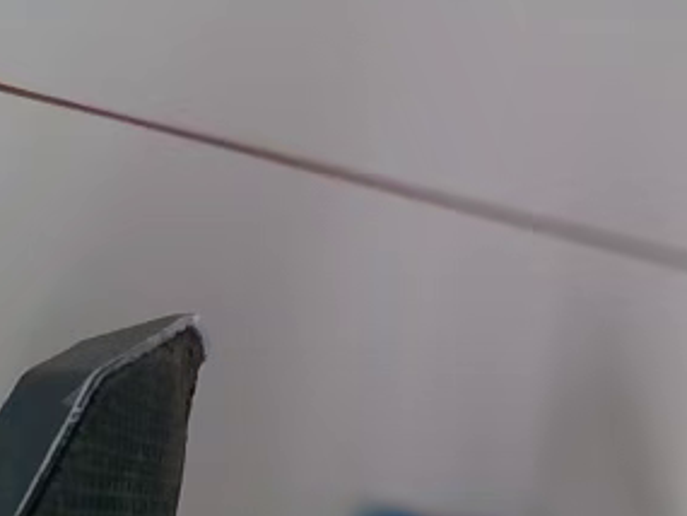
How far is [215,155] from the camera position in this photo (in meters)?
0.156

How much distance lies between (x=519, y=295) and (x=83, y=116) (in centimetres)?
7.7

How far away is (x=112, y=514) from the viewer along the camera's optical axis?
7.5 centimetres

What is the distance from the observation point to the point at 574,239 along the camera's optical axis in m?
0.153

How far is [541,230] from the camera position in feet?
0.506

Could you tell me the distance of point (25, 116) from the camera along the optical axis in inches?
6.20

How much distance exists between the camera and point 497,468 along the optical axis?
0.127 metres

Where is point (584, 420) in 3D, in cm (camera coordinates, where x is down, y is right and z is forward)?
(2.3, 3.4, 13.3)

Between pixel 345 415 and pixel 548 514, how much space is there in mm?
30

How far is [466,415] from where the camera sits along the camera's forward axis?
131mm

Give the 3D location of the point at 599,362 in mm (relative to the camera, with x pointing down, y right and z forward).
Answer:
(16, 38, 140)

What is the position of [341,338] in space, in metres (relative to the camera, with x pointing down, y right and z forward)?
(0.012, 0.000, 0.137)

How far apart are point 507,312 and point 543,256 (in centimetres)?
1.3

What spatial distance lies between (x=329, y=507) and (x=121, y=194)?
2.42 inches

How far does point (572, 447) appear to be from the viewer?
0.130 m

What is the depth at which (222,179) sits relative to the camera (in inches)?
6.05

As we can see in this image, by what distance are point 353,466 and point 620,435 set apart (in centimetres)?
3.9
